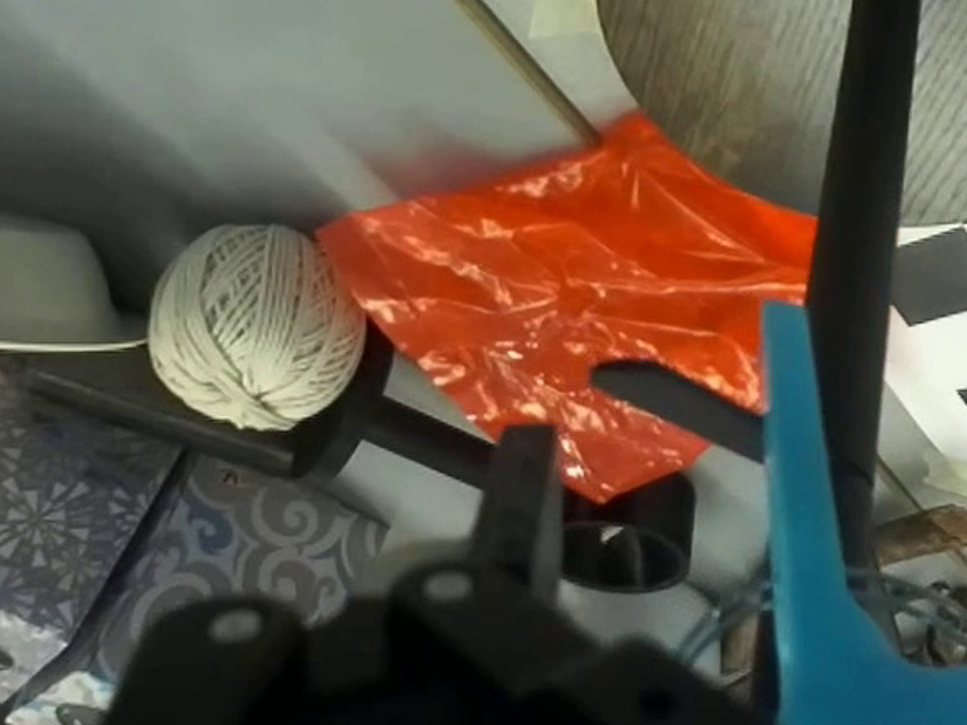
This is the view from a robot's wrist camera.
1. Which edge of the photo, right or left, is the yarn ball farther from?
Right.
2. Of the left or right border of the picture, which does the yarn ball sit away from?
Right.
